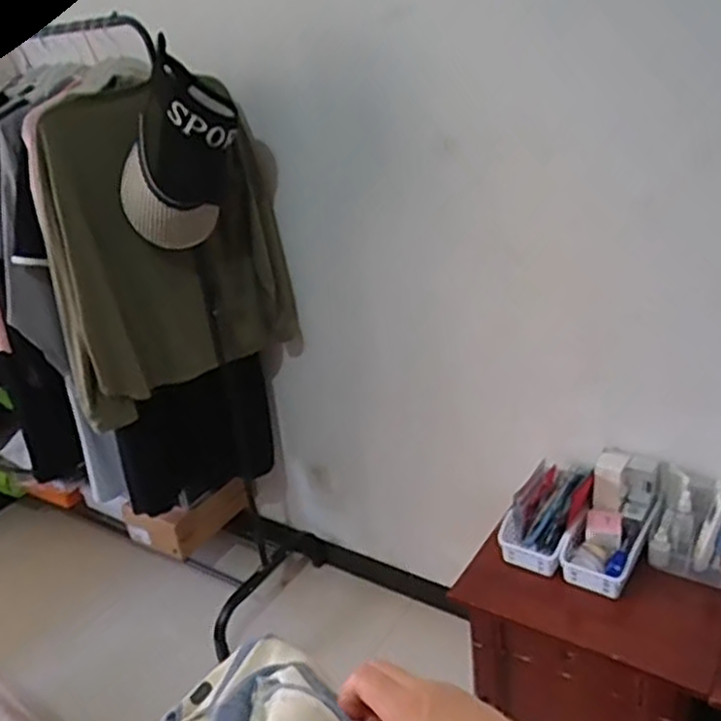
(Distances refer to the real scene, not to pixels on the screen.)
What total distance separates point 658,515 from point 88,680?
6.858ft

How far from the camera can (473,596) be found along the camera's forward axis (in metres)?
1.31

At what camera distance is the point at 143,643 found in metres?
2.57

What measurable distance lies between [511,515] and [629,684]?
0.35 m

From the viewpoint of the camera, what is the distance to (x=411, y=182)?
140.3 centimetres

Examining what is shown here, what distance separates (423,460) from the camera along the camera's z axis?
1.78 m

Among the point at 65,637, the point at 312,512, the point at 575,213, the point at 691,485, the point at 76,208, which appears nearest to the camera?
the point at 575,213

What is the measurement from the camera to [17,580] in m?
2.49

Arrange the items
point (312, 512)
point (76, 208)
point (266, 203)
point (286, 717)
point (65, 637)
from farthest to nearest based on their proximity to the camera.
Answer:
point (65, 637), point (312, 512), point (266, 203), point (76, 208), point (286, 717)

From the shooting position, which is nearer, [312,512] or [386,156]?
[386,156]

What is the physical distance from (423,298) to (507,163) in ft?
1.37

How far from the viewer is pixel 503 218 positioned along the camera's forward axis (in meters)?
1.29

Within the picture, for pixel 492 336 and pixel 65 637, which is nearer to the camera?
pixel 492 336

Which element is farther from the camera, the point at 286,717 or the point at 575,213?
the point at 575,213

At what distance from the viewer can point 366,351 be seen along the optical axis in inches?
67.85

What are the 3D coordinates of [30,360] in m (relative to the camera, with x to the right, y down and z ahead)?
(-0.747, -0.001, 1.632)

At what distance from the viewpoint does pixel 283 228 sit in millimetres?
1653

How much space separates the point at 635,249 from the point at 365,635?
138.4cm

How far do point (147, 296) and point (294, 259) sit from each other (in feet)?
1.14

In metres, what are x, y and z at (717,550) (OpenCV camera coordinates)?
(0.621, 0.331, 1.255)

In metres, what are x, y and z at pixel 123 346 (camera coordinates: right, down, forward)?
(-0.508, -0.030, 1.545)

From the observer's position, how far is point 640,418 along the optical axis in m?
1.34

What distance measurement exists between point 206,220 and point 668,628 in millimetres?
1134
